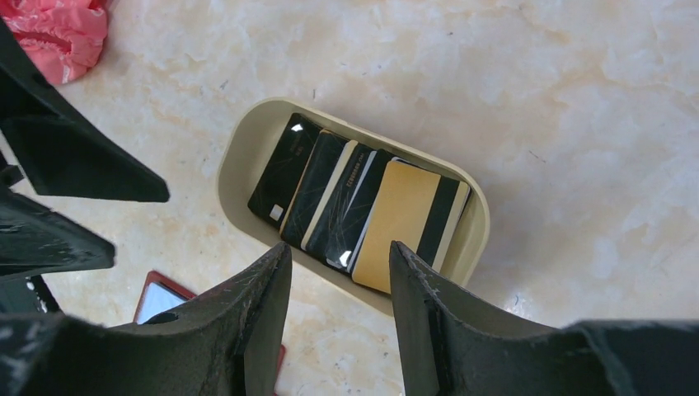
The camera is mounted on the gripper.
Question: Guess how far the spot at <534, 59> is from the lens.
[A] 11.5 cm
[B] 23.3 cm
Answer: [B]

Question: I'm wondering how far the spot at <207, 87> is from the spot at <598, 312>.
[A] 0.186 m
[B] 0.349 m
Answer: [B]

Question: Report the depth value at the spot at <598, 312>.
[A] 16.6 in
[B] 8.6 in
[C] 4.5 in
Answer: [B]

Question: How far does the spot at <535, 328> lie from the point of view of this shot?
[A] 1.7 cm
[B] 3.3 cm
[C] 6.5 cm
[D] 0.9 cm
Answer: [C]

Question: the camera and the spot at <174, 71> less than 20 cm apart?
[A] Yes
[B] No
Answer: [B]

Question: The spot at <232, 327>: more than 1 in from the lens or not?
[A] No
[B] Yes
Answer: [B]

